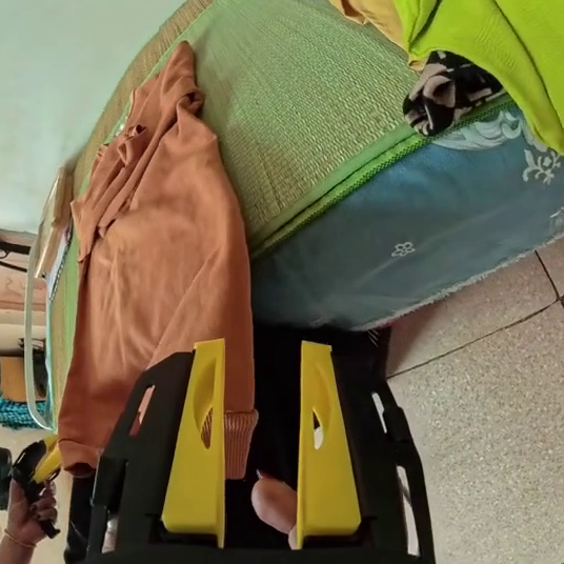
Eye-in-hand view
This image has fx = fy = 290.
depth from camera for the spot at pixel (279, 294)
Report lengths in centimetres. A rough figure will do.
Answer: The depth is 33 centimetres.
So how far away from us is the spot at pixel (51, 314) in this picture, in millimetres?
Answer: About 979 millimetres from the camera.
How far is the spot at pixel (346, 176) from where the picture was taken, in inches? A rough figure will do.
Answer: The spot at pixel (346, 176) sits about 9 inches away.
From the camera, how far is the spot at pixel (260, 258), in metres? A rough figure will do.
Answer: The spot at pixel (260, 258) sits about 0.29 metres away.
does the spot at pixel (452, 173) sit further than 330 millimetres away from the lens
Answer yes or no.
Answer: No
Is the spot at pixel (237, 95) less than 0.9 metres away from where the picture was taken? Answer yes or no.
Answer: Yes
